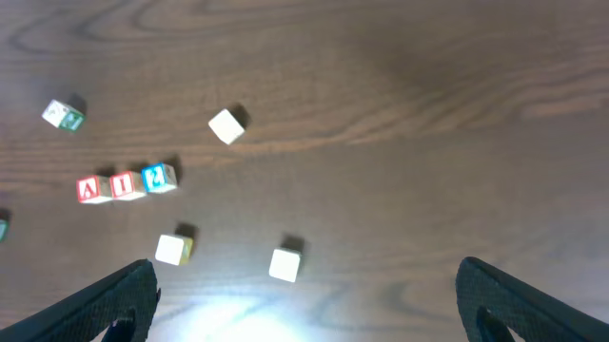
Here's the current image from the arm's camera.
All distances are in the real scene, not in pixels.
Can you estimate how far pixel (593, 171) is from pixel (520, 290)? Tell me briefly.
Close to 0.437 m.
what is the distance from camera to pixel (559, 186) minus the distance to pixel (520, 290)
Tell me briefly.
0.308 m farther.
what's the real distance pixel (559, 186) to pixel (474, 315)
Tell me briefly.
~0.403 m
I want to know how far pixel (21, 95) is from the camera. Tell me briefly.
Somewhere near 0.475 m.
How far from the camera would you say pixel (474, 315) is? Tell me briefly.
0.083 m from the camera.
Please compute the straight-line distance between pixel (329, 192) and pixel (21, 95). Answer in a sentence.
My estimate is 0.498 m.
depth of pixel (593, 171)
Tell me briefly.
0.378 m from the camera.
